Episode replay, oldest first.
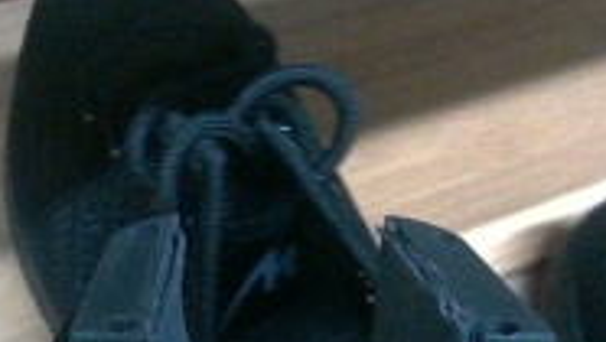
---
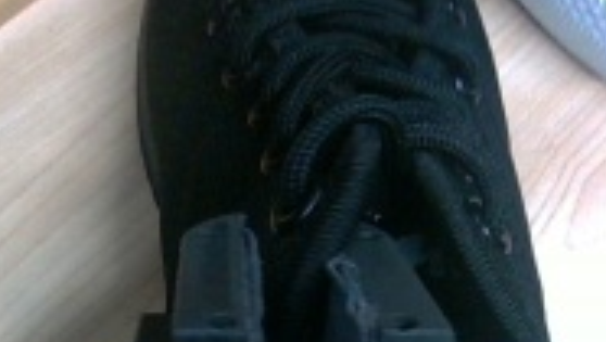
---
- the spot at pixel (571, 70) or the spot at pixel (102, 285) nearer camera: the spot at pixel (102, 285)
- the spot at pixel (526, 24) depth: 25.4 cm
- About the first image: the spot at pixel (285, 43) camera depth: 33.2 cm
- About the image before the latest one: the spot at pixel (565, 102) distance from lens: 33.5 cm
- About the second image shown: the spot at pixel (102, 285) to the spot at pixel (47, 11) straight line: 9.6 cm
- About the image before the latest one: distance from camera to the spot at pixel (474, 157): 30.7 cm
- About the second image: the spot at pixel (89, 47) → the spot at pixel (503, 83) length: 13.4 cm
